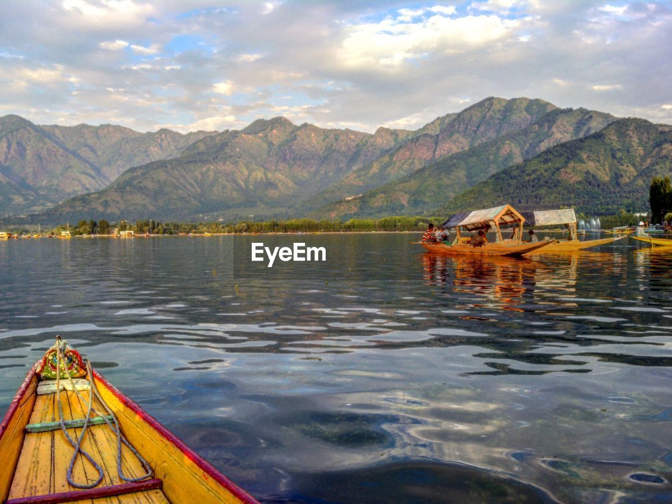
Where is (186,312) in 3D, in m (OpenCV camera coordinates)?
(-7.53, 3.08, 25.53)

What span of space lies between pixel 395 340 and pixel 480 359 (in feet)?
12.1

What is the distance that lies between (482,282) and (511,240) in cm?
2829

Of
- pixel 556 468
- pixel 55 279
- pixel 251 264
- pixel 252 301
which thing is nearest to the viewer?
pixel 556 468

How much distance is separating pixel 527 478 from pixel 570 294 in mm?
23644

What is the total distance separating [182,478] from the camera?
6.69 metres

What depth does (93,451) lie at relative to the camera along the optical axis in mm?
8307

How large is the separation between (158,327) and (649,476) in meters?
18.5

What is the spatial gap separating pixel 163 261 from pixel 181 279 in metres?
28.7

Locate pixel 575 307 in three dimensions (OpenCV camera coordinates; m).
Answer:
(11.72, 2.72, 24.33)

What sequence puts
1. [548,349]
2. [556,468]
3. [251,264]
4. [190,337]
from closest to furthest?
[556,468] < [548,349] < [190,337] < [251,264]

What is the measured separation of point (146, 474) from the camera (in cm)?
740

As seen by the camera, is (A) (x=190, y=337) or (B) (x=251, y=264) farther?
(B) (x=251, y=264)

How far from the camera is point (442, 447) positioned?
8.91 m

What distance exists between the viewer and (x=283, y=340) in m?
18.5

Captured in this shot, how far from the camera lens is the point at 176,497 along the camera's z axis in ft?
22.0

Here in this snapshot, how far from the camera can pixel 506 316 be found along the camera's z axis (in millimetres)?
22120

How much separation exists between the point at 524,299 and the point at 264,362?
17.2m

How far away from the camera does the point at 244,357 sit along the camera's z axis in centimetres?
1586

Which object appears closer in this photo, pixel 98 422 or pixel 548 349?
pixel 98 422

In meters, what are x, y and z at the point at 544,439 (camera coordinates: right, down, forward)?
(3.82, 3.44, 9.12)

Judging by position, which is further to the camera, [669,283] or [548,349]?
[669,283]

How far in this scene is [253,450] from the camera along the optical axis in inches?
357
